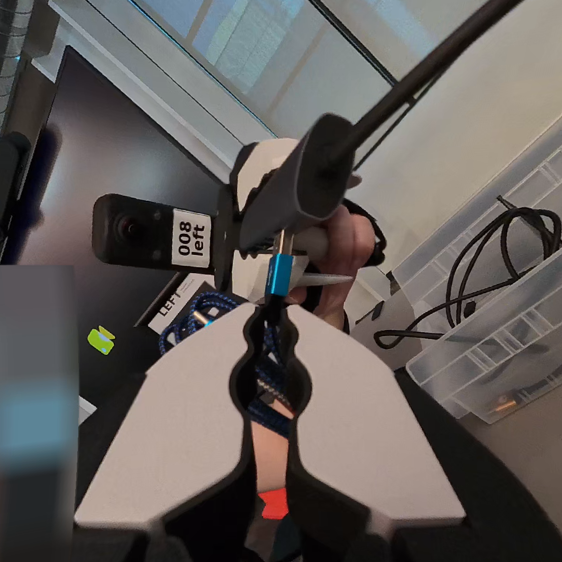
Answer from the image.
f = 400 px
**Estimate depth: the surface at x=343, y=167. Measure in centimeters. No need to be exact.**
About 11 cm from the camera.

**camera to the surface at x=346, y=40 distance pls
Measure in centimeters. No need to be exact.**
The camera is 259 cm from the surface at x=346, y=40.

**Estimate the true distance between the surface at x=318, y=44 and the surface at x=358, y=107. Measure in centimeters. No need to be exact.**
It's about 43 cm.

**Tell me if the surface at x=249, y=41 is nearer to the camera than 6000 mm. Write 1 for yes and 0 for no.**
1

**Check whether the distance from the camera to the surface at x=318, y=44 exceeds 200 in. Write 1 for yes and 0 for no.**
0

